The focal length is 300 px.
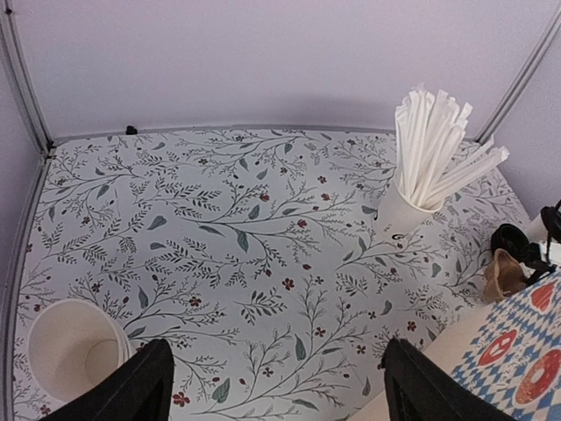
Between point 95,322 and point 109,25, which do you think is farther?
point 109,25

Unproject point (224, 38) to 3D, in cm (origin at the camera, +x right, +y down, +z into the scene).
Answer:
(-8.9, -28.2, 44.2)

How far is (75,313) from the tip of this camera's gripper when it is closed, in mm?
216

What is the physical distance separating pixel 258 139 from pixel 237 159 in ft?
0.23

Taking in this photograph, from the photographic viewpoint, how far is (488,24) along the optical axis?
477 mm

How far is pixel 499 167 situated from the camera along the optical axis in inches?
29.67

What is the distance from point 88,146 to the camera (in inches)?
18.85

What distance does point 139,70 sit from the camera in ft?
1.47

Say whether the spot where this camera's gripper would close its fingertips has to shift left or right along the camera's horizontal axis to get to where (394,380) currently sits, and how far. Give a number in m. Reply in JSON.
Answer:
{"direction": "right", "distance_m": 0.038}

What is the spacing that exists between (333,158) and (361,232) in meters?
0.17

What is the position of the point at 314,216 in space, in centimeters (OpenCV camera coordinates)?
(5.8, 1.6, 47.9)

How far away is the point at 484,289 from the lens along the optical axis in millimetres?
437

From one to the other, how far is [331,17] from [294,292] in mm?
454

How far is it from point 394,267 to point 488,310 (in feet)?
0.56

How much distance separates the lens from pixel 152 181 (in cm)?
45.9

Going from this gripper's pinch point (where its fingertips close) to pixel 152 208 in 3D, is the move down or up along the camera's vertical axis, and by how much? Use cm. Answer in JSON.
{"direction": "up", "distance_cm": 4.9}

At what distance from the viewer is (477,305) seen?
1.399 ft

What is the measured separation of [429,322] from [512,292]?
188 mm

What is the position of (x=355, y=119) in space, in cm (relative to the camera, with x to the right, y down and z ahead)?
(18.0, -20.1, 66.0)

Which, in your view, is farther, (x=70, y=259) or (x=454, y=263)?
(x=454, y=263)

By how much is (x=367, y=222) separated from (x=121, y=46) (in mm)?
513

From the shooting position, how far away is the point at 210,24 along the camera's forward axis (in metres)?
0.41

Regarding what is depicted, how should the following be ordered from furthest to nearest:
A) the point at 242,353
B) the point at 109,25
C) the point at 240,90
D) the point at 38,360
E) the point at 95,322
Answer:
the point at 240,90, the point at 109,25, the point at 242,353, the point at 95,322, the point at 38,360

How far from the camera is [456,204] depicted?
57.0 cm

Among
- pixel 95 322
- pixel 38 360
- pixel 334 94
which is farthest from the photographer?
pixel 334 94

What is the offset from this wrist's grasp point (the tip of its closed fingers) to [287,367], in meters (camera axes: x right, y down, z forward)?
(0.012, 0.146, 0.236)

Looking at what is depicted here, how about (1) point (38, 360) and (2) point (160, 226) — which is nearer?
(1) point (38, 360)
